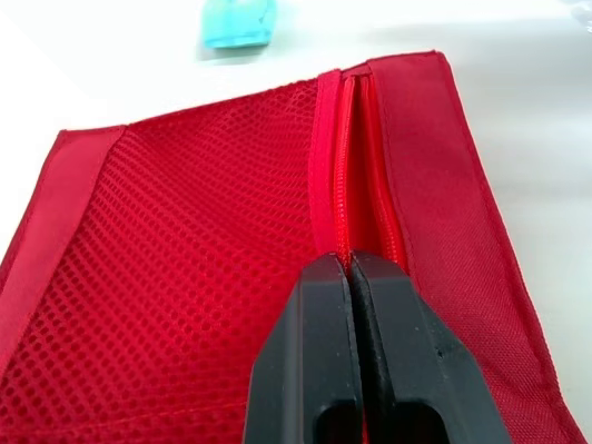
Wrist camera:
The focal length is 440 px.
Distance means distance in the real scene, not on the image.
How far are the spot at pixel 584,402 and the spot at pixel 155,220 from each other? Reply in plain English. It comes to 14.6 cm.
Are the camera and the spot at pixel 576,283 separated by more than 20 cm? No
What's the distance from my viewpoint to the spot at pixel 309,224? Reply in plain English. Somewhere near 13.0 cm.
how much further back is the spot at pixel 138,148 compared to the spot at pixel 584,402
Reply in plain English. Looks like 7.7 cm.
How long would a straight line from the spot at pixel 519,362 to the spot at pixel 309,224 be? Reply in plain English. Around 6.5 cm.
